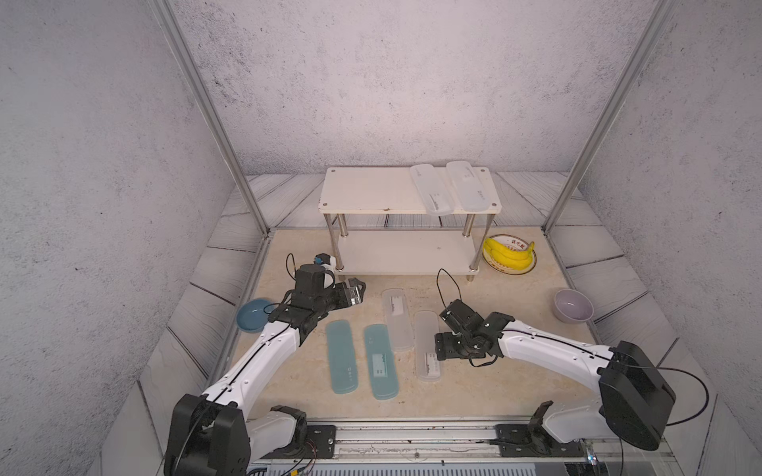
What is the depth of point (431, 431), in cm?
77.3
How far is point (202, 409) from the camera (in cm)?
42.6
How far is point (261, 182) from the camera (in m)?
1.106
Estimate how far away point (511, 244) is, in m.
1.168
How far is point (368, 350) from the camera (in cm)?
89.9
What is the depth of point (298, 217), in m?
1.242
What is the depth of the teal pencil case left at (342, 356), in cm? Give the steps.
Real size ≈ 22.3 cm
Endpoints: (337, 319), (346, 393)
Size in the image = √((346 - 337)² + (393 - 319)²) = 75 px
Focal length ≈ 300 px
Depth = focal length · real size / size in the image = 300 · 22.3 / 75 = 89.2 cm
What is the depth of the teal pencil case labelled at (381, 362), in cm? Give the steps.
Real size ≈ 22.8 cm
Endpoints: (376, 323), (386, 400)
Size in the image = √((386 - 376)² + (400 - 323)²) = 78 px
Depth = focal length · real size / size in the image = 300 · 22.8 / 78 = 87.7 cm
